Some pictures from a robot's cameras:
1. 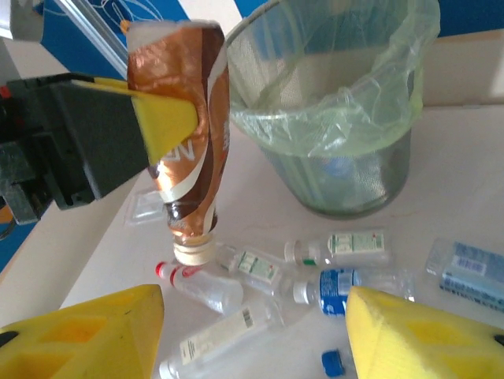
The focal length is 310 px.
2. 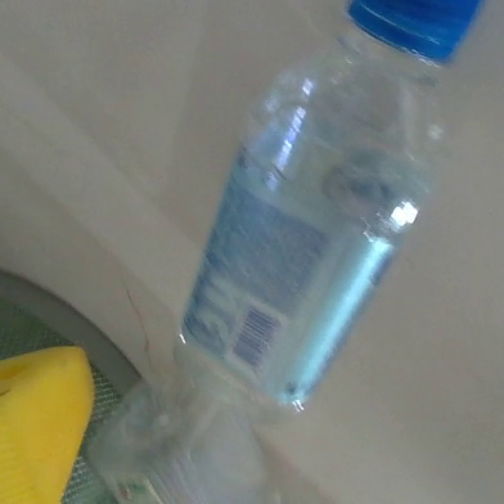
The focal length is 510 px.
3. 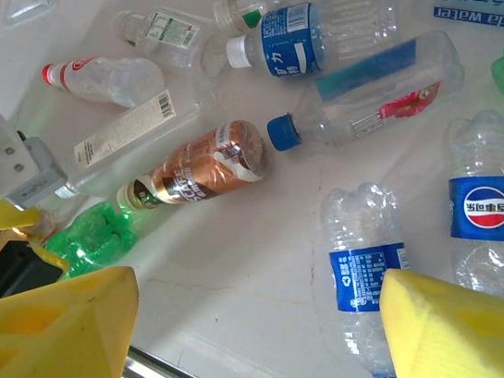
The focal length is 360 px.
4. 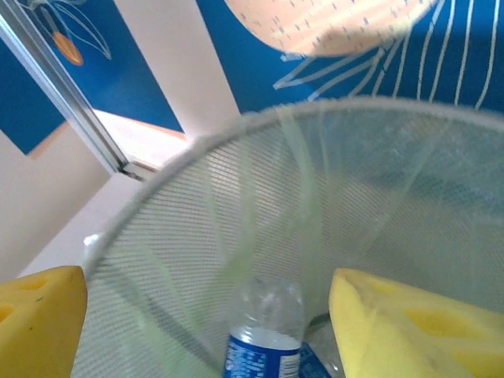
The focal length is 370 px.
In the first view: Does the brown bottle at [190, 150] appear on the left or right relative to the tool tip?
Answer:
Left.
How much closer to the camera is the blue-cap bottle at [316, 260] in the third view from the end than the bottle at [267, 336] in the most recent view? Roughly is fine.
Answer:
12 cm.
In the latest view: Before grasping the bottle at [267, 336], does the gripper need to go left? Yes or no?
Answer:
No.
